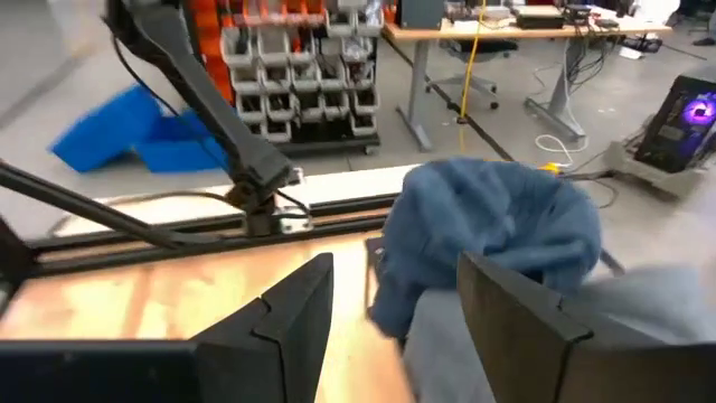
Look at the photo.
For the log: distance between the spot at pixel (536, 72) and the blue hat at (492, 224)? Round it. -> About 14 feet.
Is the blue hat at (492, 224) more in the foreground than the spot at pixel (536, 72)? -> Yep.
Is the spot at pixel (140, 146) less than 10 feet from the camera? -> Yep.
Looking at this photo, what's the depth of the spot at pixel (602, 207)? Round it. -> About 7 feet.
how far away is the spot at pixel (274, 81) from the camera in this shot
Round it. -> About 7 feet.
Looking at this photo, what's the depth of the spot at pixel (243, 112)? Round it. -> About 7 feet.
